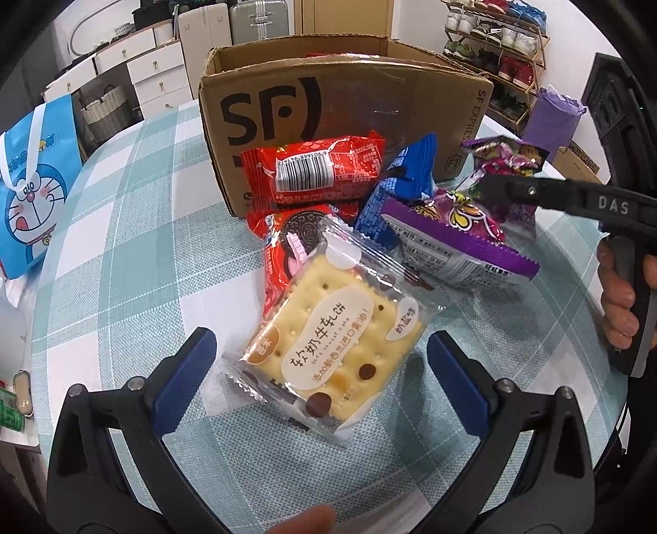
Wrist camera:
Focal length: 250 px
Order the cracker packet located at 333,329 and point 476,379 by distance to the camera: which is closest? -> Point 476,379.
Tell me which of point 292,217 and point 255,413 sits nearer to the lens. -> Point 255,413.
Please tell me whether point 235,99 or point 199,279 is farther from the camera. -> Point 199,279.
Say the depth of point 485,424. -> 0.052 meters.
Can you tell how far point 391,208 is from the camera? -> 0.108 meters.
